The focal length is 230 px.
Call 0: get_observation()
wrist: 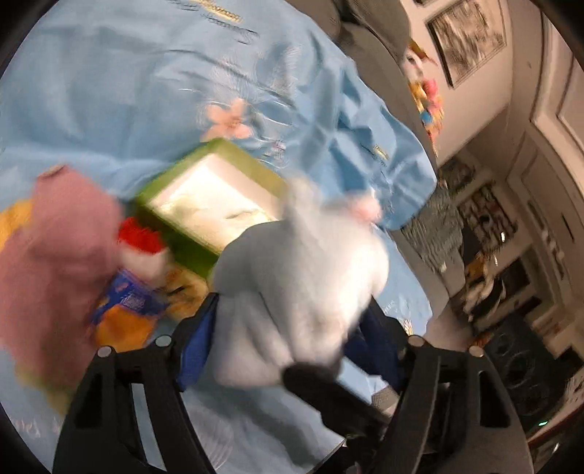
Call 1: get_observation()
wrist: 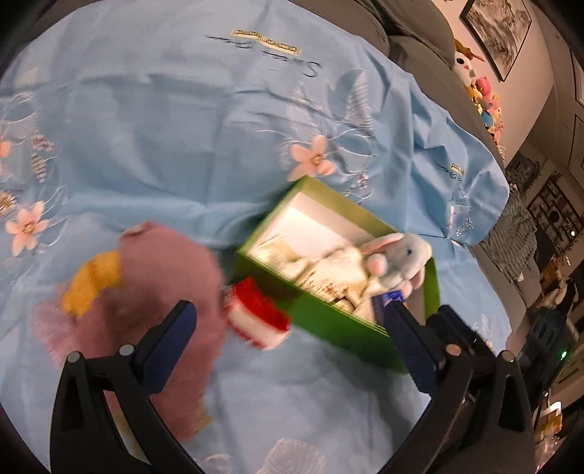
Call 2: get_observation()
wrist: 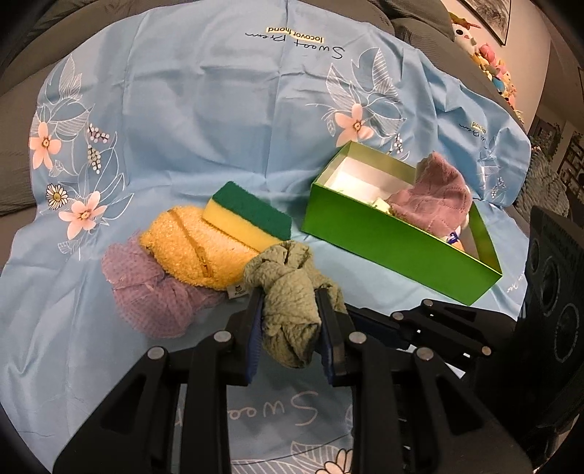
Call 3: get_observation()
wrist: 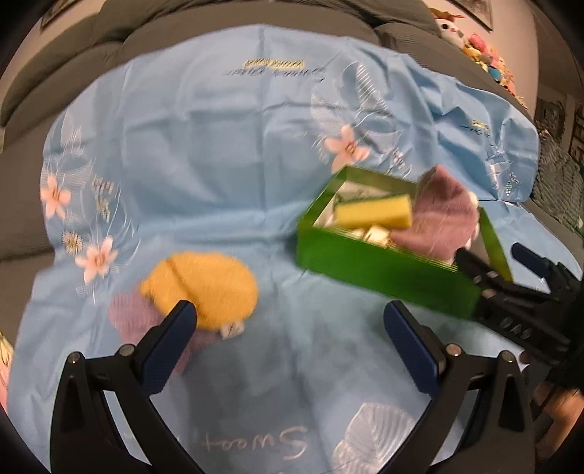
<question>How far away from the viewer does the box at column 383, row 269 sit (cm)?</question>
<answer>22.5</answer>
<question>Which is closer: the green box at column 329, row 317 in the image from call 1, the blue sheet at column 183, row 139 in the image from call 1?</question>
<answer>green box</answer>
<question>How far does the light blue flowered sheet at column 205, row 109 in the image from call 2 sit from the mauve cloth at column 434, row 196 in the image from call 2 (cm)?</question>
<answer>37.4</answer>
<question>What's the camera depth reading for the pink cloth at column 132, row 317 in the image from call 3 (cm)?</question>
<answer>16.7</answer>
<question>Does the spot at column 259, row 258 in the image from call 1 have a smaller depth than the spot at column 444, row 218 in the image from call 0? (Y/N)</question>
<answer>Y</answer>
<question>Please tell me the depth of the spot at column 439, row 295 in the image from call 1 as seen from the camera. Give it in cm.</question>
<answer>28.1</answer>
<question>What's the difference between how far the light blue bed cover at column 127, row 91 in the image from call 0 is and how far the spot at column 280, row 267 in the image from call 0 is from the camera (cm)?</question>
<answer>8.6</answer>
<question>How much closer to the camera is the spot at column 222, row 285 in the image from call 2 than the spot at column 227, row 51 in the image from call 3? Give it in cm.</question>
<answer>8.7</answer>
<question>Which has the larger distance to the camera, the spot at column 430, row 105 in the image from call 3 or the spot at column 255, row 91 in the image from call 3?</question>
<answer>spot at column 430, row 105 in the image from call 3</answer>
